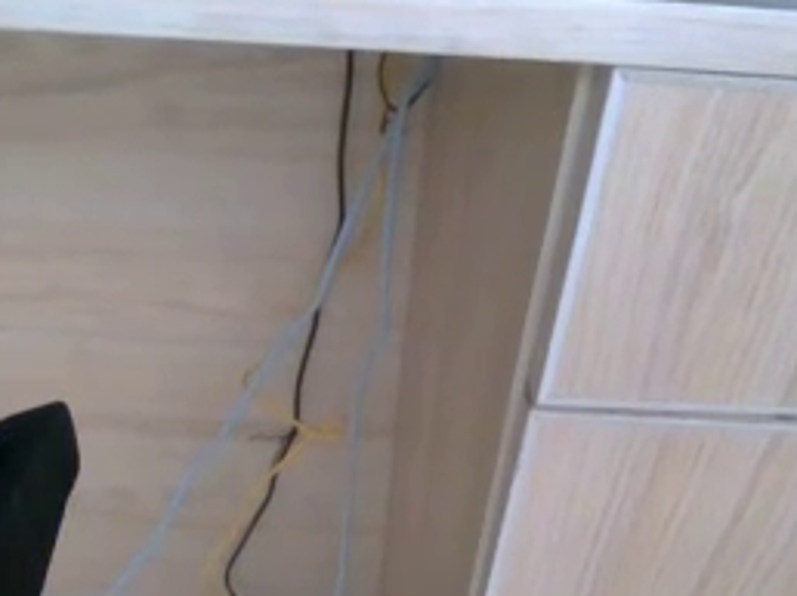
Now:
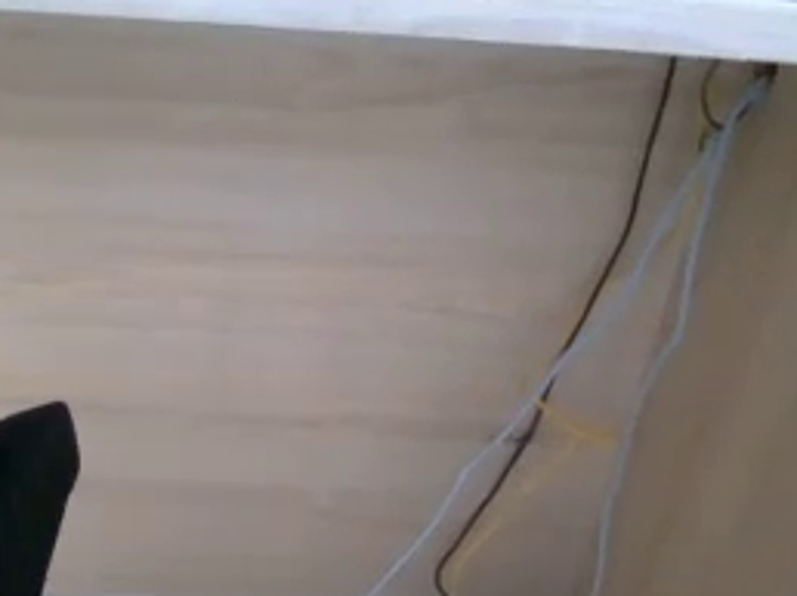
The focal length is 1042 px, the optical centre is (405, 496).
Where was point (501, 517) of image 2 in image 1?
[284, 518]
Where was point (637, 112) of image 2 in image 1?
[331, 96]
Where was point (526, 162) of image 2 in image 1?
[224, 149]
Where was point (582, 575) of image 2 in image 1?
[379, 578]
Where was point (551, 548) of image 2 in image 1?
[342, 550]
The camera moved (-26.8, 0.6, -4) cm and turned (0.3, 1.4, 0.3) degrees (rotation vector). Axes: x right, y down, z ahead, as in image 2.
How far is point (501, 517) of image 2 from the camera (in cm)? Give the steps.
Match in image 1: (284, 518)
Lens distortion: small
Without the rotation = (284, 518) rotated by (-0.3, -1.4, -0.3) degrees = (258, 524)
Shift in x = 258 - 501 = -243 px
Pixels from centre = 258 - 405 = -147 px
Depth = (focal length * move right - pixels from centre * move ahead) / shift = (1042 * (-26.8) - (-147) * (-4)) / (-243) = (-27925.6 - 588) / (-243) = -28513.6 / (-243) = 117.3 cm
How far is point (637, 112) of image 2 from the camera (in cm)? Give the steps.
Match in image 1: (331, 96)
Lens distortion: small
Without the rotation = (331, 96) rotated by (-0.3, -1.4, -0.3) degrees = (303, 102)
Shift in x = 303 - 637 = -334 px
Pixels from centre = 303 - 405 = -102 px
Depth = (focal length * move right - pixels from centre * move ahead) / shift = (1042 * (-26.8) - (-102) * (-4)) / (-334) = (-27925.6 - 408) / (-334) = -28333.6 / (-334) = 84.8 cm
